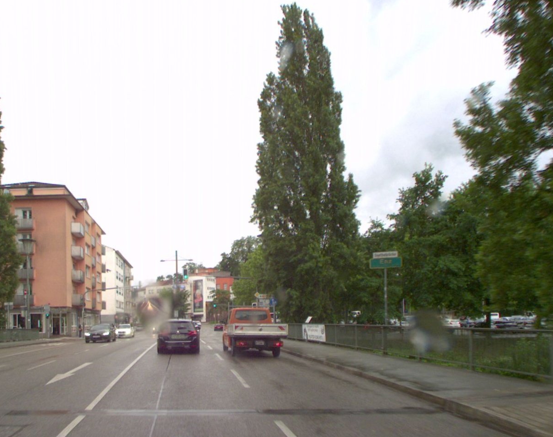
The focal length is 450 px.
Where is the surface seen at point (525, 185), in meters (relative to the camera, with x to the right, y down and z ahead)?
(6.14, -0.64, 13.60)

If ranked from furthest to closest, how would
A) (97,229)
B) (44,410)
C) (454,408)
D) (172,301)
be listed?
(97,229) → (172,301) → (454,408) → (44,410)

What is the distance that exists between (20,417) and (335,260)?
114 ft

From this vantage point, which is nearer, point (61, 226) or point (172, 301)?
point (61, 226)

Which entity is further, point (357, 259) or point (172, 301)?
point (172, 301)

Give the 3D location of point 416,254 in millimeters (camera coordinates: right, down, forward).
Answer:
(12732, 3715, 46524)

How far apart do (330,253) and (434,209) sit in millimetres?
10783

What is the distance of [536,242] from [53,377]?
11380 mm

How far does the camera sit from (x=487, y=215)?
44.0 feet

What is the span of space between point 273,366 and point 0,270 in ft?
115

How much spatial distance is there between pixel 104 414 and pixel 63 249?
46.9m

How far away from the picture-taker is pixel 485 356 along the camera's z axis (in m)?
11.0

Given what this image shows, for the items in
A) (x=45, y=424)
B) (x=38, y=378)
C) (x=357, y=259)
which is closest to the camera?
(x=45, y=424)

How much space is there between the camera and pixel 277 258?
39.3m

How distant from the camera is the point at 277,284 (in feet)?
132

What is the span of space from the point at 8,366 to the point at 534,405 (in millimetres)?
12661

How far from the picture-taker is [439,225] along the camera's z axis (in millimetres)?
43406

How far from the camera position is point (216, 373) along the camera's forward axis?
10.6 metres

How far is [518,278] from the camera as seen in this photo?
43.7ft

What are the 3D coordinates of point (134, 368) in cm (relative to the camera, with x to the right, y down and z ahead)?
(-383, 395, 1120)

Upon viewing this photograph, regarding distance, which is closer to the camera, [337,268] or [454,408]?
[454,408]

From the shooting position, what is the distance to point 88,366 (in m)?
11.6

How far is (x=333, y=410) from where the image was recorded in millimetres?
7015
